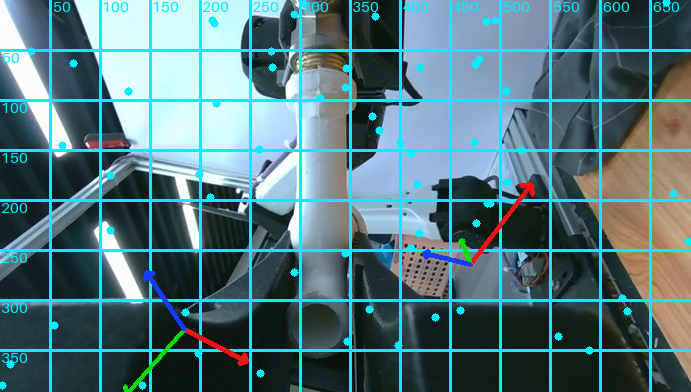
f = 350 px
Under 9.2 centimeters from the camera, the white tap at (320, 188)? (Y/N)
N
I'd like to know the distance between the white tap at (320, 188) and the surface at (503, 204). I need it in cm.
41.5 centimeters
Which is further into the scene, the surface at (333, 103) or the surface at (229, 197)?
the surface at (229, 197)
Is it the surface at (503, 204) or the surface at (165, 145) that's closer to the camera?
the surface at (503, 204)
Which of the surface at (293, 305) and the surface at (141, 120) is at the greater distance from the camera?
the surface at (141, 120)
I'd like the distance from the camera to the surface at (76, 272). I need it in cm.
233.7 centimeters
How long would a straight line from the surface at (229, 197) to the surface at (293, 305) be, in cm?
443.7 centimeters
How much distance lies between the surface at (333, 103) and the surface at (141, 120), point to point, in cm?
92.7 centimeters
